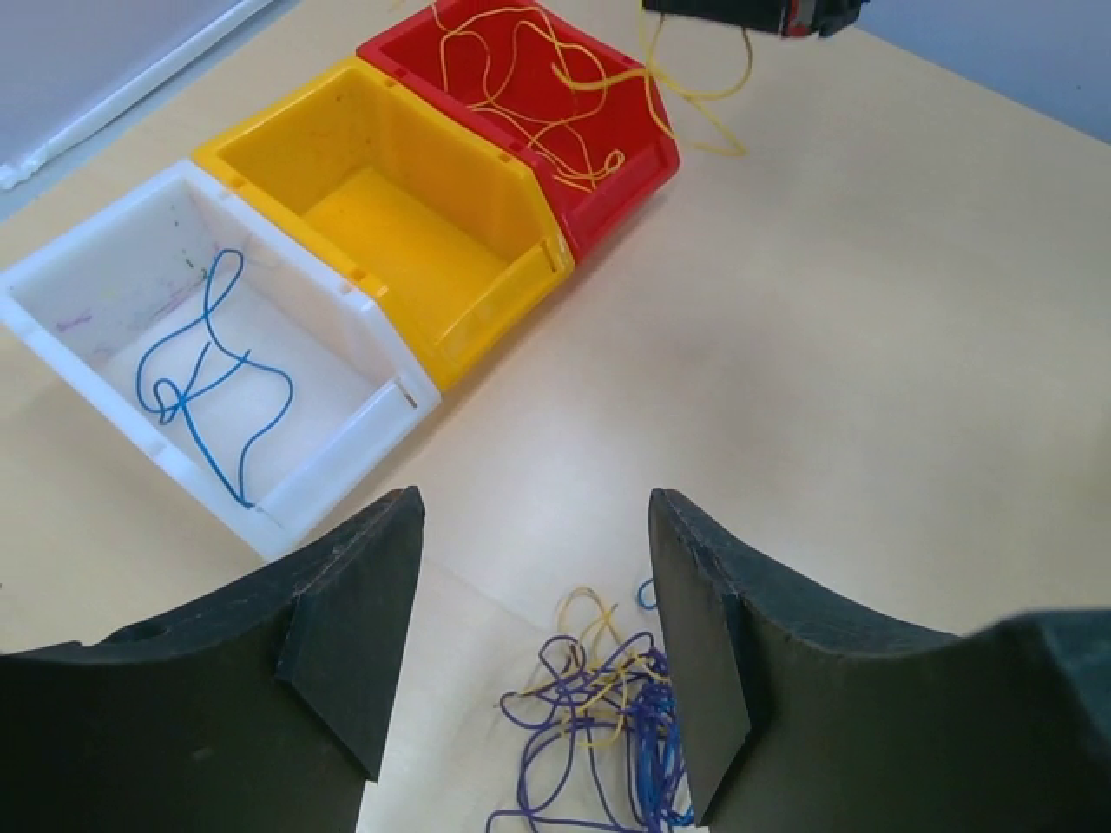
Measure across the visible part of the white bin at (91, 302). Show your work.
Actual span: about 18.5 cm
Opposite edges: (88, 220), (365, 475)
Span in pixels = sqrt((365 - 88)^2 + (475 - 220)^2) = 377 px
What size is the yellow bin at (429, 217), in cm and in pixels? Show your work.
Actual span: about 18.0 cm
Opposite edges: (288, 97), (523, 314)
Span in pixels = sqrt((523 - 288)^2 + (314 - 97)^2) = 320 px
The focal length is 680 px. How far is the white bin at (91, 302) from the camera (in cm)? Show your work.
Distance from the camera = focal length * actual span / span in pixels = 680 * 18.5 / 377 = 33.4 cm
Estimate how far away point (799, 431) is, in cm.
41.7
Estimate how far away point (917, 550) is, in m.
0.39
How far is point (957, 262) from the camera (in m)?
0.49
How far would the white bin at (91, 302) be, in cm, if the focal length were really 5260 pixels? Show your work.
Distance from the camera = focal length * actual span / span in pixels = 5260 * 18.5 / 377 = 258.1 cm
